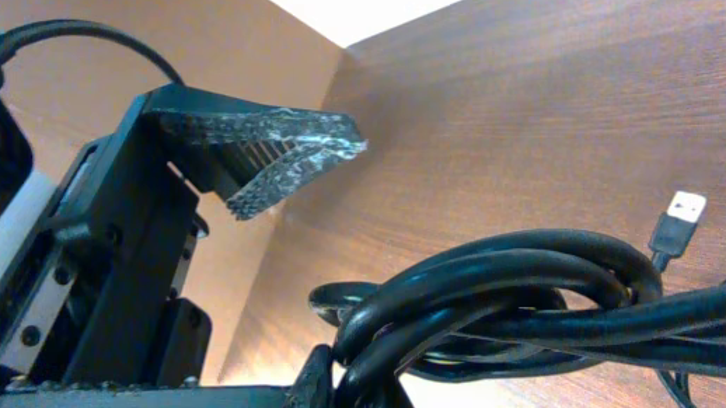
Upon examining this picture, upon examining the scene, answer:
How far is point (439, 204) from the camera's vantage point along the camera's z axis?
0.611 m

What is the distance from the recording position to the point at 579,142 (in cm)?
47.2

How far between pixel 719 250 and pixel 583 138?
0.170m

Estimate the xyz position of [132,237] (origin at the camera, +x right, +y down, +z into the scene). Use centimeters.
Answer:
(-8.1, 1.2, 15.8)

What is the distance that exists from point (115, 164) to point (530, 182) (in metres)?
0.442

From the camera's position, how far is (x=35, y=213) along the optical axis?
14.7cm

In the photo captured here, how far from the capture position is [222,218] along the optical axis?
0.959 m

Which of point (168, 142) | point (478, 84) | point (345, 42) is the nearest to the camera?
point (168, 142)

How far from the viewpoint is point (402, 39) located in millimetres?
859

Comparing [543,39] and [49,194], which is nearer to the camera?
[49,194]

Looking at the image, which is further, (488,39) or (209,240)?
(209,240)

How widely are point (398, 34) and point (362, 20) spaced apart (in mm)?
93

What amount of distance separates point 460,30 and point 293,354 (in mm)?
594

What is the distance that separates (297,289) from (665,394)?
606 mm

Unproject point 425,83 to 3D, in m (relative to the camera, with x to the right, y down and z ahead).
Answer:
(0.101, -0.196, 0.743)

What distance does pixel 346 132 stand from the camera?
0.165 meters

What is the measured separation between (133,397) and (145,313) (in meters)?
0.065

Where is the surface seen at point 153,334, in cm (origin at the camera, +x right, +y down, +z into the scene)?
(-7.6, 4.7, 16.2)

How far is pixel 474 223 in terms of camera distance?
0.547 m

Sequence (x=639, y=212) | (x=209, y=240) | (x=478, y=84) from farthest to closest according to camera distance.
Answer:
(x=209, y=240), (x=478, y=84), (x=639, y=212)

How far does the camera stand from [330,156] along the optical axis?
0.569ft

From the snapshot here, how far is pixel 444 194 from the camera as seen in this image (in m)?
0.608

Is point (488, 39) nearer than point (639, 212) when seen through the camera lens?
No
